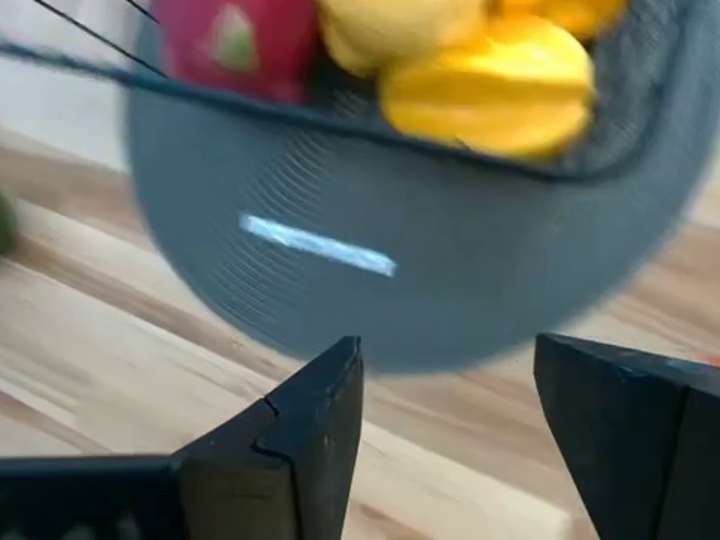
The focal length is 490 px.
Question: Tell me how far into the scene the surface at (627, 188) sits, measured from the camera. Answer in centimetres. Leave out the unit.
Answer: 24.8

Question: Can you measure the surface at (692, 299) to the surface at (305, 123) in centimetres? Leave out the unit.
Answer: 24.2

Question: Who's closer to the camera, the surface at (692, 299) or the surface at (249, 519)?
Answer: surface at (249, 519)

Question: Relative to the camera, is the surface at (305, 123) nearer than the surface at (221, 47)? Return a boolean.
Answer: false

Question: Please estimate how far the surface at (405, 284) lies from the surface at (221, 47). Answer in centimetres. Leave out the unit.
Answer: 15.4

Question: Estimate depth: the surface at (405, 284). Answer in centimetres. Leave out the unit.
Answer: 28.1

